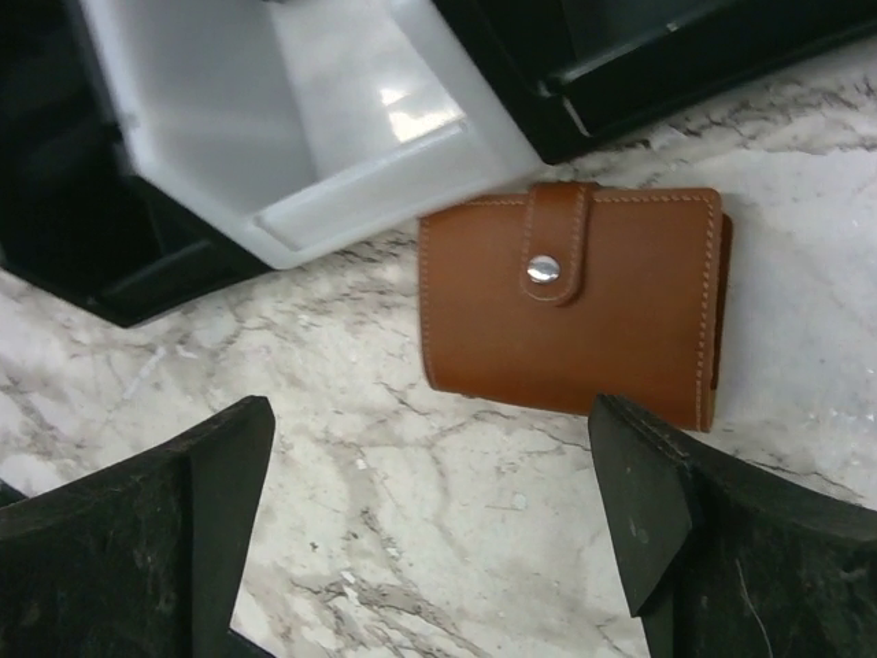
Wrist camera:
camera range to the wallet at (573, 270):
190 mm
width of the wallet at (573, 270) in scene:
104 mm
